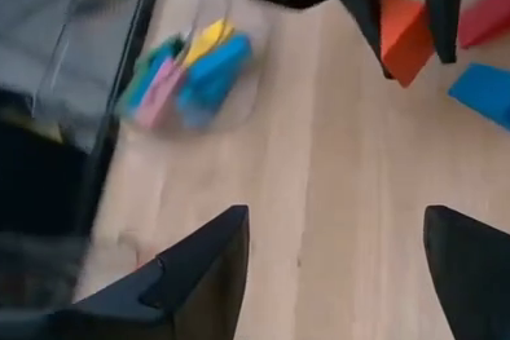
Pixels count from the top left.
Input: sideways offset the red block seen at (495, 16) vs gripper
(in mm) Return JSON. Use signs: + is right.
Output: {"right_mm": 131}
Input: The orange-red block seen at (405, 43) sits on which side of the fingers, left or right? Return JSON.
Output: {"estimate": "right"}
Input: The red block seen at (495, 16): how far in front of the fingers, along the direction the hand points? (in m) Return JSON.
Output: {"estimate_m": 0.217}
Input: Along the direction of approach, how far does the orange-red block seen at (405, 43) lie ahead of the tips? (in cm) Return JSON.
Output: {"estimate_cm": 15.6}
